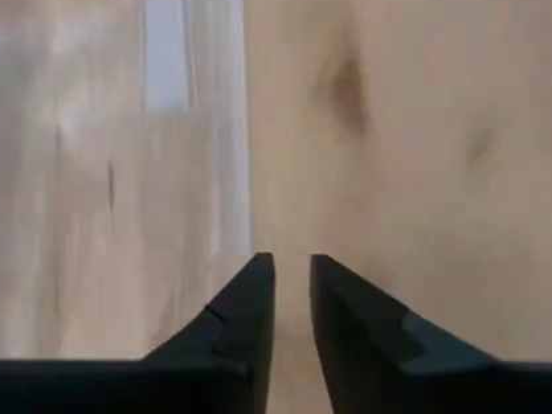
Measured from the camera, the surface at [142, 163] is 0.163 meters away.
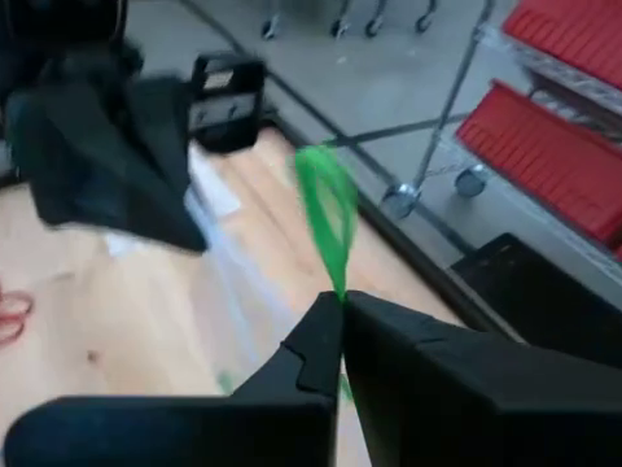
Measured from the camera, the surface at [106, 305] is 0.373 meters away.
